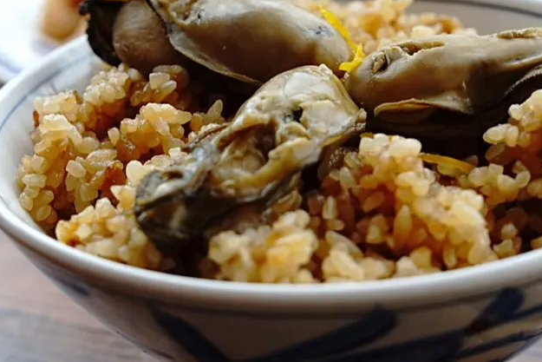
Q: Given 400mm, is the cooked oyster at (205, 26) nearer the camera than that?
A: yes
Q: How much distance separates the camera from the spot at pixel (334, 56)?
A: Seen from the camera, the spot at pixel (334, 56) lies at a depth of 265mm.
Q: How far away from the viewer does the spot at pixel (447, 83) sit?
A: The distance from the camera to the spot at pixel (447, 83) is 257mm.
Q: distance camera the spot at pixel (512, 245)
A: In camera coordinates, the spot at pixel (512, 245) has a depth of 248mm.
